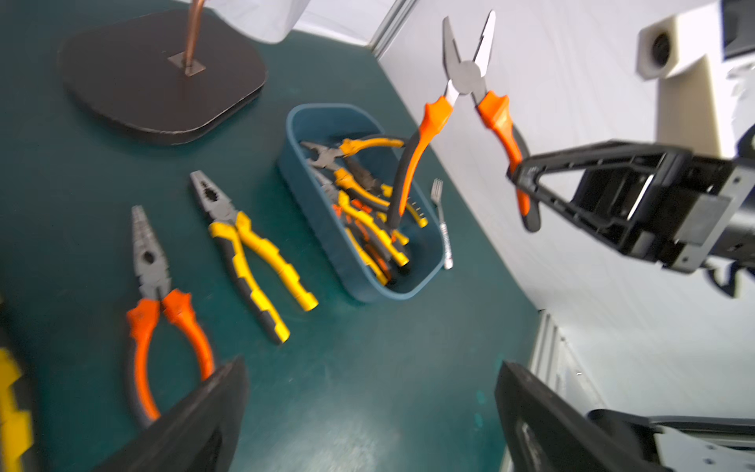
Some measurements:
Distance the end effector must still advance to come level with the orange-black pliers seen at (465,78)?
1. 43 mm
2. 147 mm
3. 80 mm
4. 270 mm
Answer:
2.
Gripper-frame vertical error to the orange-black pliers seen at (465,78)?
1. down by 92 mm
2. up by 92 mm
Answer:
2.
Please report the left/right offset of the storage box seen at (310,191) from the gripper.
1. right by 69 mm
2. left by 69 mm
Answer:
2.
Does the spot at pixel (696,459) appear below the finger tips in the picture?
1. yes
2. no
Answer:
1.
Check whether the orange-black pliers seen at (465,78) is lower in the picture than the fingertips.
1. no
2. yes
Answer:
1.
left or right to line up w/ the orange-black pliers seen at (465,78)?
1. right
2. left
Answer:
1.
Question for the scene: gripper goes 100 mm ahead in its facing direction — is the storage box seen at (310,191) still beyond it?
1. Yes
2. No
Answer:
1.
